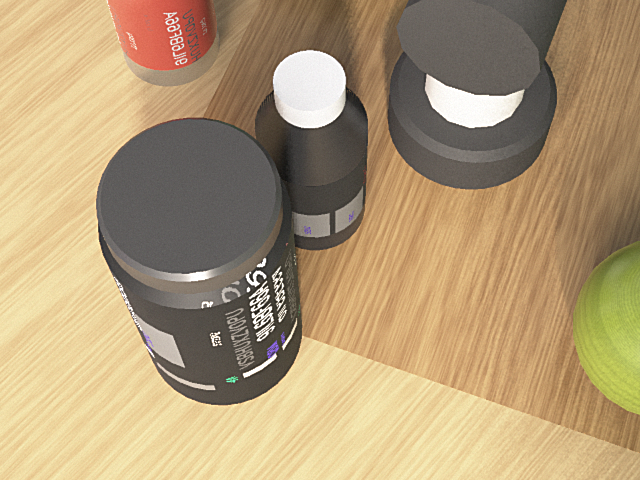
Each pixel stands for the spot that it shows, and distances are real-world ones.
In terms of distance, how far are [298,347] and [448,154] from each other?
11.7cm

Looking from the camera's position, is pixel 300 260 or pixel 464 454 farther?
pixel 300 260

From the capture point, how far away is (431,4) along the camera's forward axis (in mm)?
440

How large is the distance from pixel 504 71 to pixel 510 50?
15mm

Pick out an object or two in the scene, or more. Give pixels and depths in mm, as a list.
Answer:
- jar (204,257): 380 mm

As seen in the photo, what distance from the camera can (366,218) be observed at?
0.545 meters

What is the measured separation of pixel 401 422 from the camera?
499 millimetres

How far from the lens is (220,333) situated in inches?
16.44

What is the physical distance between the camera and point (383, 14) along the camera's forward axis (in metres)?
0.600

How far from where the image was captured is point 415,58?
0.476 metres

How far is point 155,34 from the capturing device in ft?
1.773

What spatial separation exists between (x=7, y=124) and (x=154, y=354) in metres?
0.180

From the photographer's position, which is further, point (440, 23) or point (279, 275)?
point (440, 23)

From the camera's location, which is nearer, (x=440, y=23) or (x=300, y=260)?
(x=440, y=23)

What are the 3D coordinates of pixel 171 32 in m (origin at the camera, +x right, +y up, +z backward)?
(-0.074, 0.103, -0.541)

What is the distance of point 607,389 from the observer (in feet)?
1.531

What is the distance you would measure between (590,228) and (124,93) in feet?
0.830

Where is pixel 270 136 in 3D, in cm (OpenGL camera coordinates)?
(-2.1, 4.5, -46.7)
